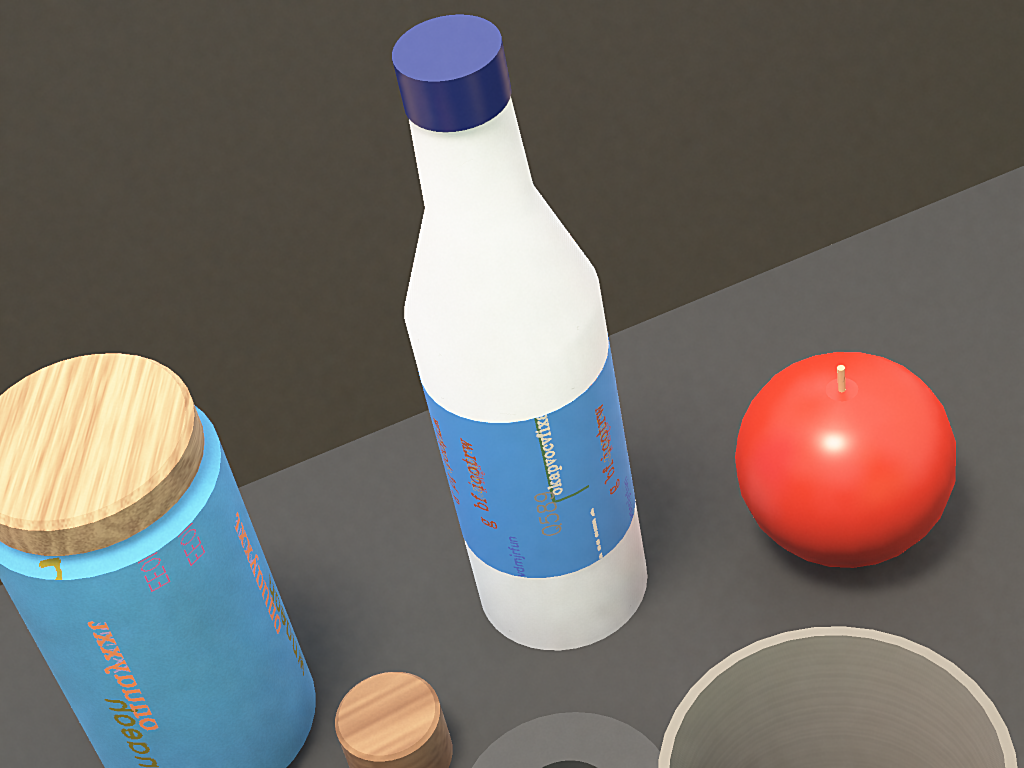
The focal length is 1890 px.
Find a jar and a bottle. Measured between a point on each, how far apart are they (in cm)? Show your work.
Jar: pixel (145, 571), depth: about 53.8 cm
Bottle: pixel (514, 357), depth: about 55.2 cm
Difference in the image plane: about 12.1 cm
Depth difference = 55.2 - 53.8 = 1.4 cm
Distance = sqrt(difference in the image plane^2 + depth difference^2) = sqrt(12.1^2 + 1.4^2) = 12.2 cm
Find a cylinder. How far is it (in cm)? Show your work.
Pixel: (393, 724)
Opposite edges: (335, 720), (444, 720)
Size in the image = 444 - 335 = 109 px
True size: about 3.6 cm
Depth = focal length * true size / size in the image = 1890 * 3.6 / 109 = 62.4 cm
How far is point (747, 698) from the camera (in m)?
0.526
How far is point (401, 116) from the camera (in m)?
1.099
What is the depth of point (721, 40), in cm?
115.6
